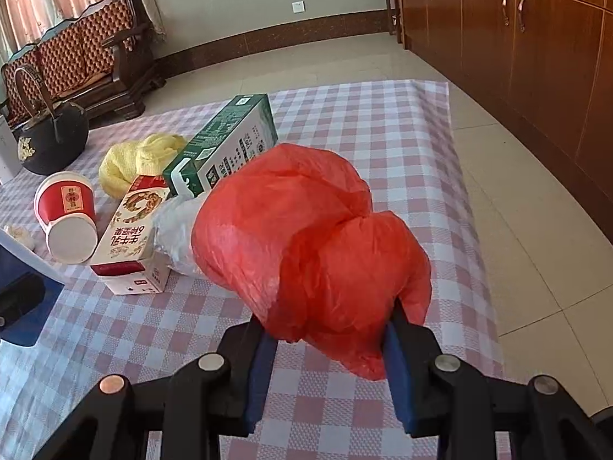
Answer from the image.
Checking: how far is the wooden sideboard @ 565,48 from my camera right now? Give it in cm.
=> 67.3 centimetres
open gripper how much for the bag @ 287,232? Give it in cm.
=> 7.0 centimetres
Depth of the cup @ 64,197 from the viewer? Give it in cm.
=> 24.9 centimetres
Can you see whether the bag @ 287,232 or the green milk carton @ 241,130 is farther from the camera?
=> The green milk carton
